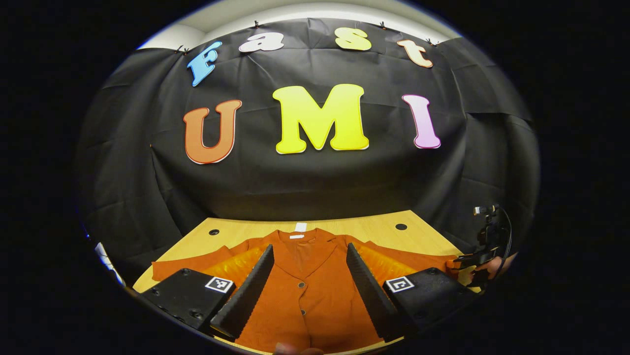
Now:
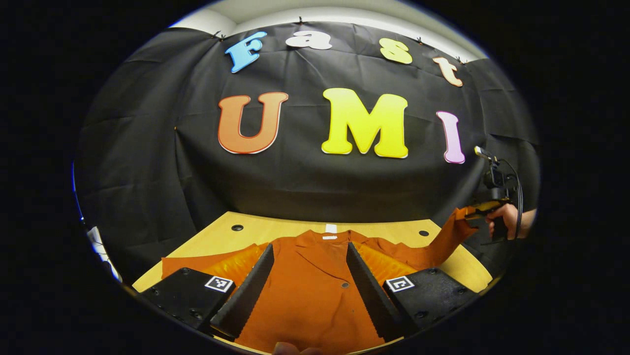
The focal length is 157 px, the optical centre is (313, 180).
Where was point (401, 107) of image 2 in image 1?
[356, 96]
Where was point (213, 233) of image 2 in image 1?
[193, 238]
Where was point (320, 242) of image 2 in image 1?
[286, 241]
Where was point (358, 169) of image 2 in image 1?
[317, 166]
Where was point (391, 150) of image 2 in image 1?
[349, 143]
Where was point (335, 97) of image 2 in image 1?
[284, 97]
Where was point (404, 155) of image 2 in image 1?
[365, 145]
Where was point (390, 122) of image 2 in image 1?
[344, 113]
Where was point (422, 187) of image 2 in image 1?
[392, 178]
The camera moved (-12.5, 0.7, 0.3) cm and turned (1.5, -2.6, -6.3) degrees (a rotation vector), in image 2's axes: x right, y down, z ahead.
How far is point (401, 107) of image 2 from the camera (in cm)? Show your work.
Same point in image 1: (356, 96)
Lens distortion: too large to triangulate
Estimated depth ≈ 50.3 cm
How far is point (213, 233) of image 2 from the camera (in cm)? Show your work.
Same point in image 1: (193, 238)
Lens distortion: too large to triangulate
Estimated depth ≈ 50.5 cm
